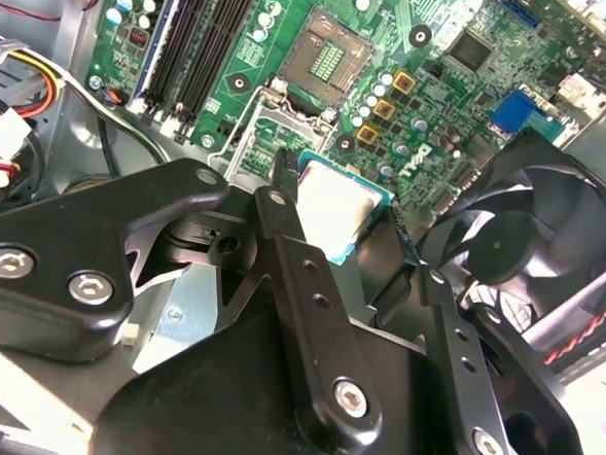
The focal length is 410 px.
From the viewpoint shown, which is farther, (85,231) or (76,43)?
(76,43)

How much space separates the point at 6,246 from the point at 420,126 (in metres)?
0.23

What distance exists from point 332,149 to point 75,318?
0.22 meters

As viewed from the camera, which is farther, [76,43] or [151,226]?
[76,43]

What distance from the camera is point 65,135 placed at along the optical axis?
0.884 ft

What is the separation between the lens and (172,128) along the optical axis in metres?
0.24

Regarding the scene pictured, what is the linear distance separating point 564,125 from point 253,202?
0.646ft

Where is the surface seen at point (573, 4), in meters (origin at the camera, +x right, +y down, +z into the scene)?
(0.105, -0.086, 0.155)

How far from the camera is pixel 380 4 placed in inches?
8.46

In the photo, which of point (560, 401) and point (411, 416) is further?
point (560, 401)

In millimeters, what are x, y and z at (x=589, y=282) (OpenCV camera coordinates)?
(98, 19, 138)

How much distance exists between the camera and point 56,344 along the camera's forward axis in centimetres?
6.2

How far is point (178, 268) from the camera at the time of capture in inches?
4.15

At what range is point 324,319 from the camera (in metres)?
0.08

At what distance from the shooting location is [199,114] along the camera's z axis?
0.25 meters

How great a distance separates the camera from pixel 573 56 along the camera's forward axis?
0.23 meters

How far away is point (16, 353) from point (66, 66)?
234 millimetres

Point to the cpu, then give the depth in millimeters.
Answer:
(335, 200), 152 millimeters
